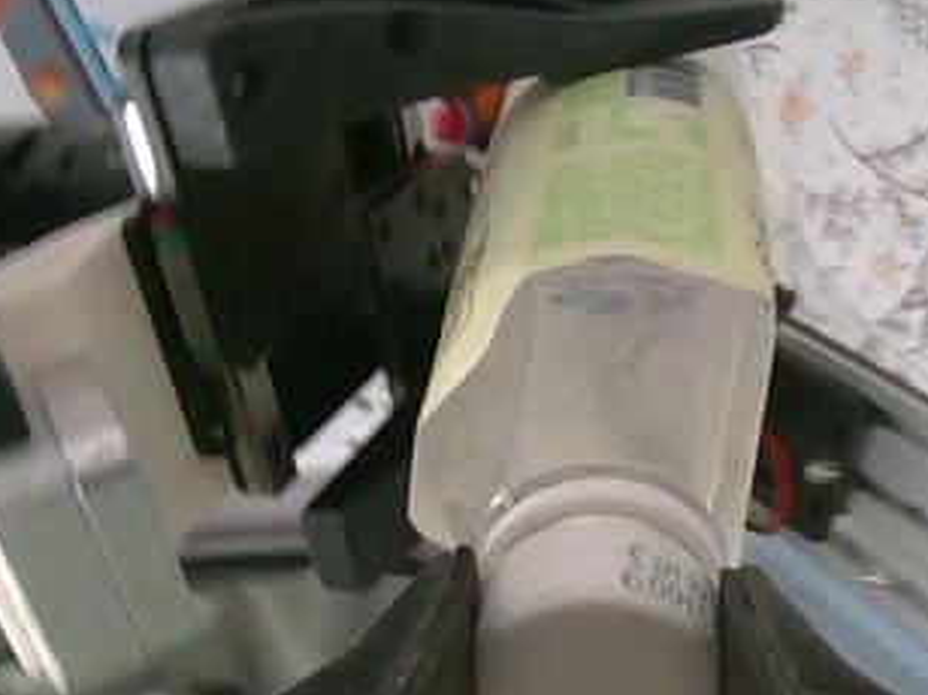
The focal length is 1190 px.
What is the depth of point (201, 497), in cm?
25.8
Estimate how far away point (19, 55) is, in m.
0.65
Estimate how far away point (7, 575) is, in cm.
20.0
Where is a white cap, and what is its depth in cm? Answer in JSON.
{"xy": [600, 654], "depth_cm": 13.8}
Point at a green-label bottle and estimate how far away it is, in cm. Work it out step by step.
Pixel: (606, 285)
Opposite edges: (430, 383), (758, 437)
Size in the image = sqrt((758 - 430)^2 + (437 - 383)^2) = 332 px
Actual size ≈ 4.9 cm
Depth = focal length * actual size / size in the image = 1190 * 4.9 / 332 = 17.6 cm
